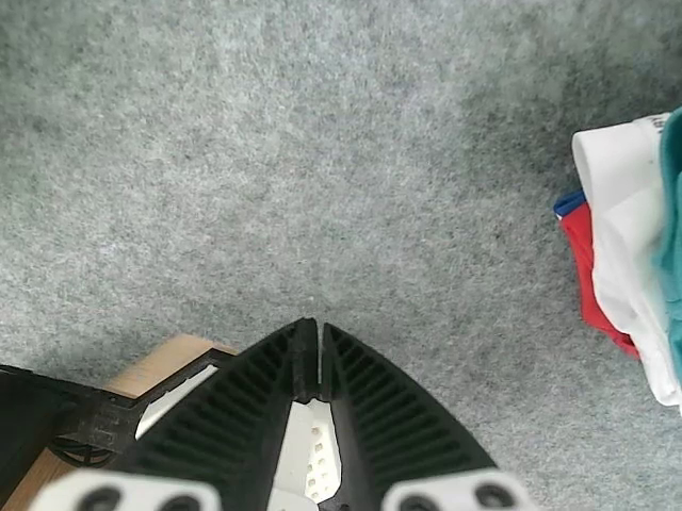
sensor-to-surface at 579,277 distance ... 0.21 m
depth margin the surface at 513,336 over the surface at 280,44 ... 0.06 m
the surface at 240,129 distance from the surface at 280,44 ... 0.04 m
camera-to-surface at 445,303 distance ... 0.22 m
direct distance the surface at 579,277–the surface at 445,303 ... 0.06 m
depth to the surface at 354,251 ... 0.21 m
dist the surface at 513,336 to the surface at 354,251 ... 0.09 m
